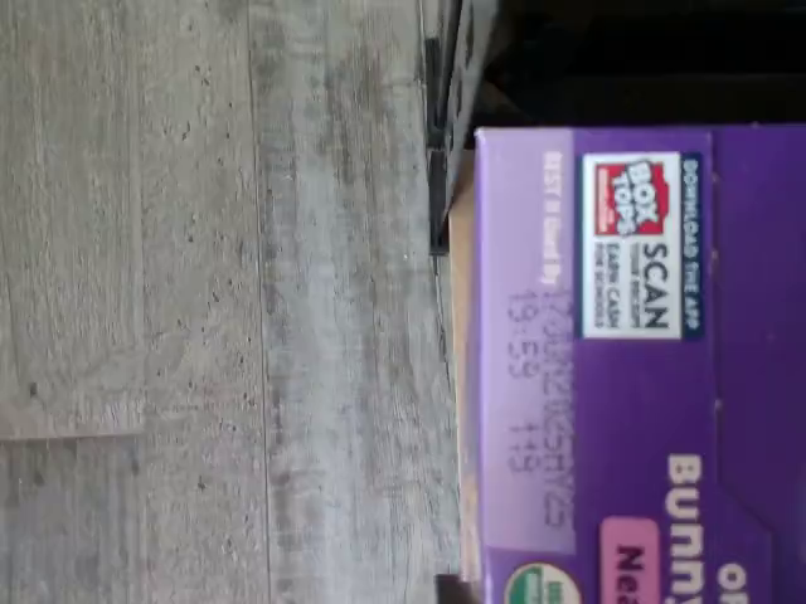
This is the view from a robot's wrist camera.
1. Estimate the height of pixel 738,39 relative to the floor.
About 13.7 cm
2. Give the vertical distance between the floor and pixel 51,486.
About 0.0 cm
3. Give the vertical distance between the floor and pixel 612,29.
About 14.2 cm
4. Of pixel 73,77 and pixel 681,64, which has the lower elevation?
Pixel 73,77
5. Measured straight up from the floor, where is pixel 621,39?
About 13.9 cm
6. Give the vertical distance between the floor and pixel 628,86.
About 12.7 cm
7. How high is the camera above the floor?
About 37.4 cm
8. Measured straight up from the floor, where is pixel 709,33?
About 13.8 cm
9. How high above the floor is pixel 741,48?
About 13.5 cm
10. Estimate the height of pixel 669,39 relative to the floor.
About 13.7 cm
